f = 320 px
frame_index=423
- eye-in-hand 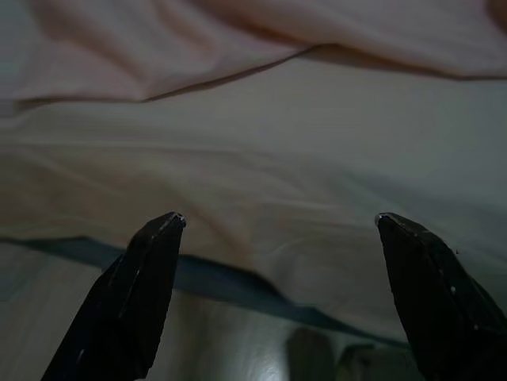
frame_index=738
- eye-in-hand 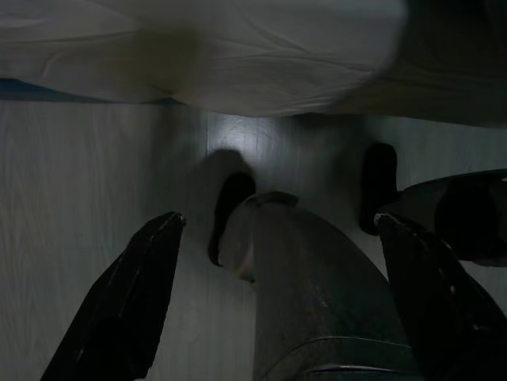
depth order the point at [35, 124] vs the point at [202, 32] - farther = the point at [35, 124]
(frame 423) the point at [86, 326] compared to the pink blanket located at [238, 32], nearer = the point at [86, 326]
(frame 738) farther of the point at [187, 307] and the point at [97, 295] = the point at [187, 307]
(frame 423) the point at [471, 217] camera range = 191 millimetres
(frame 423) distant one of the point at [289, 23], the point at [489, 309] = the point at [289, 23]
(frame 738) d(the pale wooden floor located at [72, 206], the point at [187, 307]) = 293 millimetres
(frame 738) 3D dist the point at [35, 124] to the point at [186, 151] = 261 millimetres
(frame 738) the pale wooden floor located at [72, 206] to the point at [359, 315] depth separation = 452 millimetres
